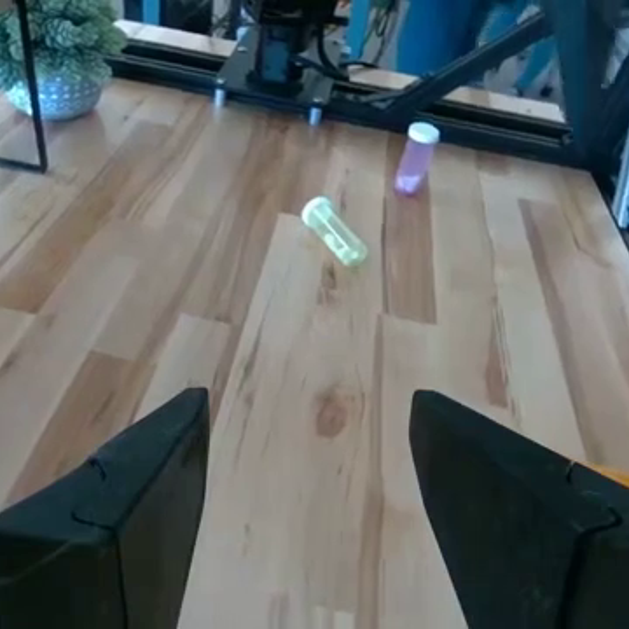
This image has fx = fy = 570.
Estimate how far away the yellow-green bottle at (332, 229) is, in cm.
46.4
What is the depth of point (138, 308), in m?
0.38
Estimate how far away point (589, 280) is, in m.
0.47
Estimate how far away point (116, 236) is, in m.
0.43
